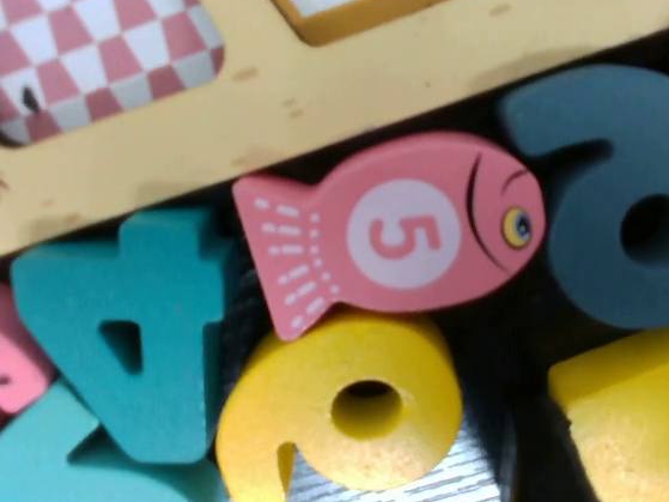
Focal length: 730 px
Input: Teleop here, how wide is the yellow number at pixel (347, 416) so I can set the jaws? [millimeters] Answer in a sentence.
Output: The yellow number at pixel (347, 416) is approximately 36 millimeters in width.
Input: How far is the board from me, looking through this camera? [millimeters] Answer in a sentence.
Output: Measured from the camera, the board is 96 millimeters away.
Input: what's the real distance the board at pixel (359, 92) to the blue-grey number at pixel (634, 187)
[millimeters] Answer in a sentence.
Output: Measured in 3D, the distance from the board to the blue-grey number at pixel (634, 187) is 38 millimeters.
